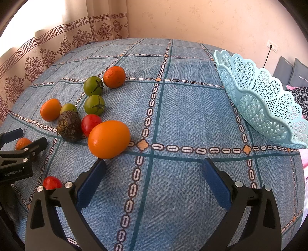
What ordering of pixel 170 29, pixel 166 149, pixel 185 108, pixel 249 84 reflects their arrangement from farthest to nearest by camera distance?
pixel 170 29
pixel 249 84
pixel 185 108
pixel 166 149

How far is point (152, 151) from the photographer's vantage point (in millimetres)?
120

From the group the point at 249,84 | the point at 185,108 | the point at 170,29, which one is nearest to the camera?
the point at 185,108

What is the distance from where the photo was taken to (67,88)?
199 millimetres

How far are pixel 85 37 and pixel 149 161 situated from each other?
0.781 m

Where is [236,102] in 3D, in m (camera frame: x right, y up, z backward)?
(0.099, 0.028, -0.113)

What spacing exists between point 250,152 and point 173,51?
0.324 metres

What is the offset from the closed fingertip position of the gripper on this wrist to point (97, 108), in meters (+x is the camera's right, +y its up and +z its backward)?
(-0.072, 0.060, -0.009)

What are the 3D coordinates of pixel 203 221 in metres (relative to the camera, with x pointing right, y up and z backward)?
(0.045, -0.085, -0.073)

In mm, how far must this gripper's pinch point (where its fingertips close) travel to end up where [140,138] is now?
28

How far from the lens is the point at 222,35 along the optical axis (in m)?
0.717

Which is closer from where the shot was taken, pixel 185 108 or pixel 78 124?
pixel 78 124

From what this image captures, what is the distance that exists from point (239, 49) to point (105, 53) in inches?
48.23

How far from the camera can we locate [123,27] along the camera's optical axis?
0.822 metres

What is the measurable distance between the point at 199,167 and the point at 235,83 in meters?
0.090

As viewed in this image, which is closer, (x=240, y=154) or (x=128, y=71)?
(x=240, y=154)

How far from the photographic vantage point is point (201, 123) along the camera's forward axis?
138 millimetres

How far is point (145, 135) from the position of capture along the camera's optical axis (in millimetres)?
132

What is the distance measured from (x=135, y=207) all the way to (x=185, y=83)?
0.634ft

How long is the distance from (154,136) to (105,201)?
8.6 cm

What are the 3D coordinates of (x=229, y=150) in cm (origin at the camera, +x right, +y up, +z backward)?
(8.7, -2.7, -11.3)

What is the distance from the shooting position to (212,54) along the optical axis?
286 millimetres

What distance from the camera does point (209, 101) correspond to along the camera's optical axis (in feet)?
0.532

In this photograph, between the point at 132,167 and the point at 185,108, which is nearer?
the point at 132,167

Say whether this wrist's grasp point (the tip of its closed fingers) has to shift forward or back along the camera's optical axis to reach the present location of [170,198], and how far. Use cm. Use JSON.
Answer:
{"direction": "back", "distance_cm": 3.8}

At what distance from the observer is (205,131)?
13.1 cm

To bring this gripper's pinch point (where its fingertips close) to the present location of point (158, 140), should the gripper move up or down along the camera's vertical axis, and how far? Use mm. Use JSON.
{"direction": "up", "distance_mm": 22}
